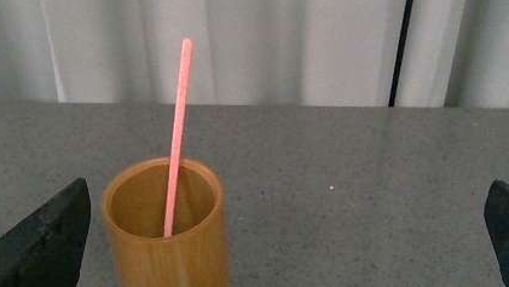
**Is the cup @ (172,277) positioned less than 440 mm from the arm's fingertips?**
Yes.

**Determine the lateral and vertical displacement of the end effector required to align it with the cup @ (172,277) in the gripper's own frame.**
50 mm left, 184 mm down.

